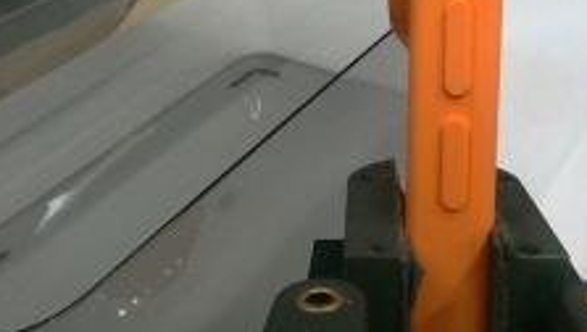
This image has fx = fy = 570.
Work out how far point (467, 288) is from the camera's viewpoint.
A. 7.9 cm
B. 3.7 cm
A. 7.9 cm
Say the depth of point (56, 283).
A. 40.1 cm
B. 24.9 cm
B. 24.9 cm
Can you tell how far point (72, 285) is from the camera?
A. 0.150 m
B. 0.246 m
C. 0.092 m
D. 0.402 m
B. 0.246 m
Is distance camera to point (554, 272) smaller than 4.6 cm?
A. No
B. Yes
A. No
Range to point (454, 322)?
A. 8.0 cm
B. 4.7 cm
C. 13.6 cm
A. 8.0 cm
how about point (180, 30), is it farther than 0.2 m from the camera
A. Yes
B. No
A. Yes
